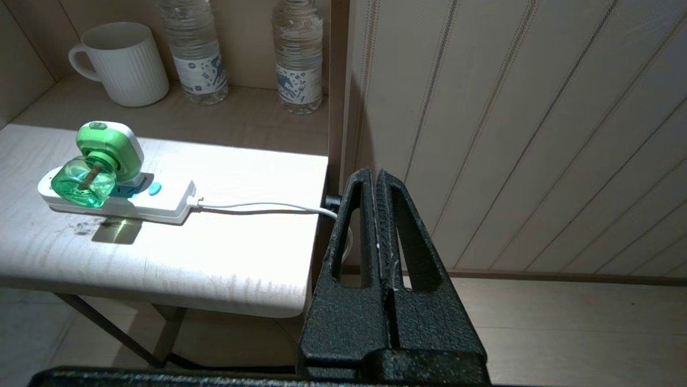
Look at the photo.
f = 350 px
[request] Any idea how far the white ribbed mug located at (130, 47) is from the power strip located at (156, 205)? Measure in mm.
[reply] 249
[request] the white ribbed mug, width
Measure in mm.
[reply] 113
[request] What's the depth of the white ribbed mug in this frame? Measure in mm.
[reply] 471
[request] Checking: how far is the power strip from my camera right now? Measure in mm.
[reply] 373
